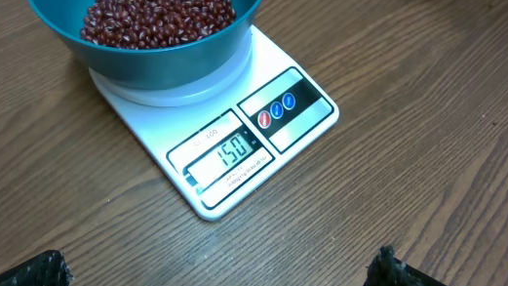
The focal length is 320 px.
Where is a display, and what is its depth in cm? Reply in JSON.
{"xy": [235, 149], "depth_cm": 24.9}
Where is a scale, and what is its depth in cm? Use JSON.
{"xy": [222, 128], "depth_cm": 25.4}
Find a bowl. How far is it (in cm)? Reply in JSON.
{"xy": [148, 68], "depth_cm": 19.7}
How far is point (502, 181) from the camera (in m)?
0.266
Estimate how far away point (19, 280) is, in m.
0.075
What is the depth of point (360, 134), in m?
0.280
